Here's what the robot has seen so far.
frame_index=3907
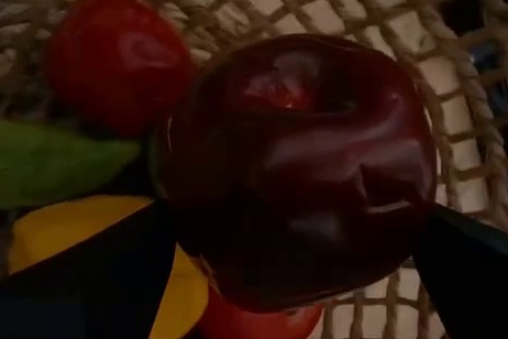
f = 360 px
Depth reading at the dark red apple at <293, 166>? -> 3 inches.
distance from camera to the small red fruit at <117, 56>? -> 6 inches.
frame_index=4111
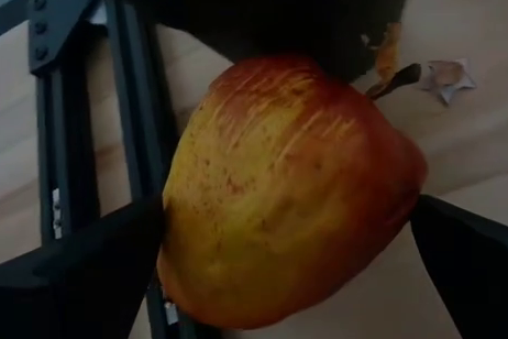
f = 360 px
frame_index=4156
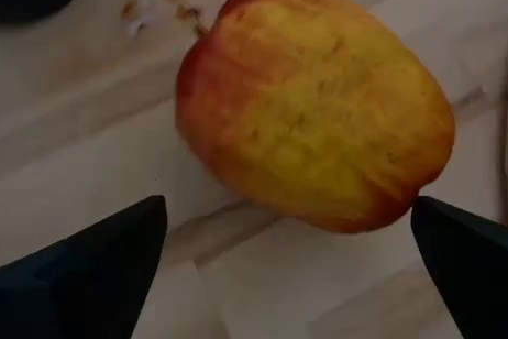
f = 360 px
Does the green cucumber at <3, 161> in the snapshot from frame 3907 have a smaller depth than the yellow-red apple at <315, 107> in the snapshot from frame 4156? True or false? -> False.
